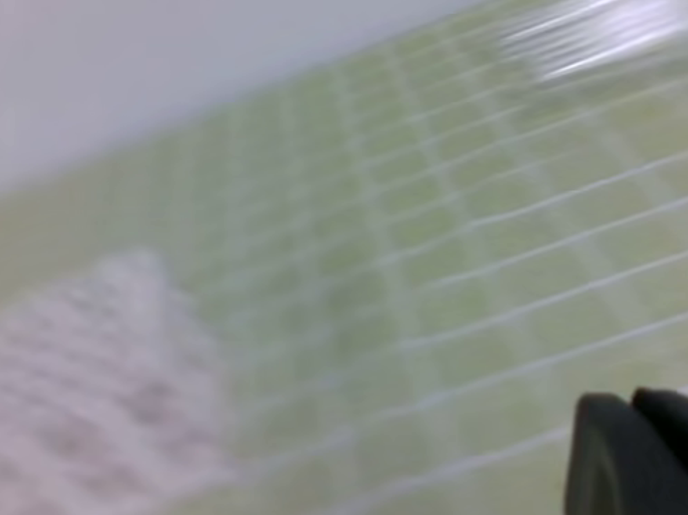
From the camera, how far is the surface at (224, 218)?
57.5cm
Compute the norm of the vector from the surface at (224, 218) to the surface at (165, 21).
24.7cm
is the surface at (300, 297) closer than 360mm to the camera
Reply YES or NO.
NO
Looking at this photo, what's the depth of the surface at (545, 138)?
51.6cm
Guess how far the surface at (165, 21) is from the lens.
73.1cm
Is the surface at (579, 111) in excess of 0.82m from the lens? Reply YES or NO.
NO
